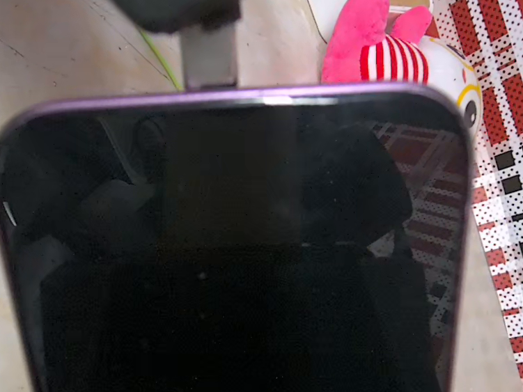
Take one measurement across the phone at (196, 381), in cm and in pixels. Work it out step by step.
Physical span ≈ 7.2 cm
Edges: (32, 383), (448, 378)
Span in the image = √((448 - 32)² + (383 - 378)²) = 416 px
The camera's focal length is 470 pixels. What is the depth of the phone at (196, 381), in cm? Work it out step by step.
Distance = focal length · physical span / span in the image = 470 · 7.2 / 416 = 8.1 cm
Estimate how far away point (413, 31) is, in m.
0.421
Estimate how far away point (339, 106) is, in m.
0.073
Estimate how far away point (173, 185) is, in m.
0.075
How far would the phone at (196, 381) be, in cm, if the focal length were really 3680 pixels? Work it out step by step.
Distance = focal length · physical span / span in the image = 3680 · 7.2 / 416 = 63.7 cm
